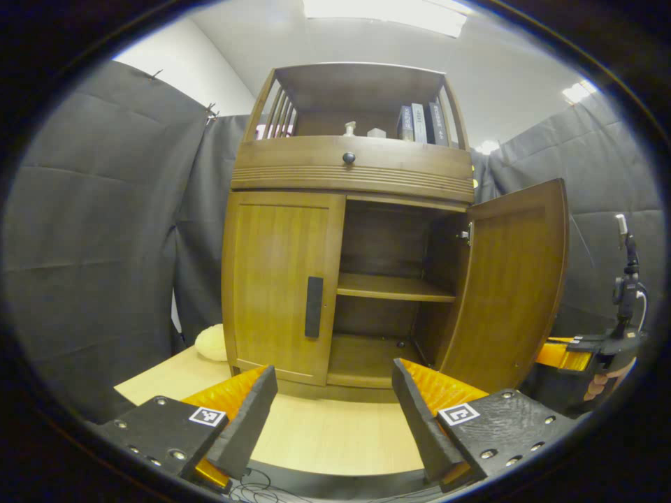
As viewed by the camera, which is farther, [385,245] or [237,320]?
[385,245]

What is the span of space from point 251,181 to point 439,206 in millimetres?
475

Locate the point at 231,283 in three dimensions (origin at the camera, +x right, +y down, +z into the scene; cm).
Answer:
(-27.5, 9.7, 54.2)

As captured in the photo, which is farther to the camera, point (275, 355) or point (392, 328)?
point (392, 328)

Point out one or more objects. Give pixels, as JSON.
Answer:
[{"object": "pale table", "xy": [333, 432]}]

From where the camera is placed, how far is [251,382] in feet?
0.346

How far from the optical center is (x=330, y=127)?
832 mm

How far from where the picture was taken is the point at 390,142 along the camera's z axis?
19.09 inches

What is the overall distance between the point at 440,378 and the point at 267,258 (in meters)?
0.491

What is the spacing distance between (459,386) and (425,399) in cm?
2.1

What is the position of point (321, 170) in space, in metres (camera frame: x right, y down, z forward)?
(-0.034, -0.222, 0.508)

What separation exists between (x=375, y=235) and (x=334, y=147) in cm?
44.4

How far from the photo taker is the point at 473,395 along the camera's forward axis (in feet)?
0.245

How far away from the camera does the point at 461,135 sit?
46.7 centimetres

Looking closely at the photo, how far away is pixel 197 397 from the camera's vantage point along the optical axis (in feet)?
0.242

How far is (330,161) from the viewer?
504mm

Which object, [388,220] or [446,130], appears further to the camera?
[388,220]

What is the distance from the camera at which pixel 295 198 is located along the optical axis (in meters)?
0.514
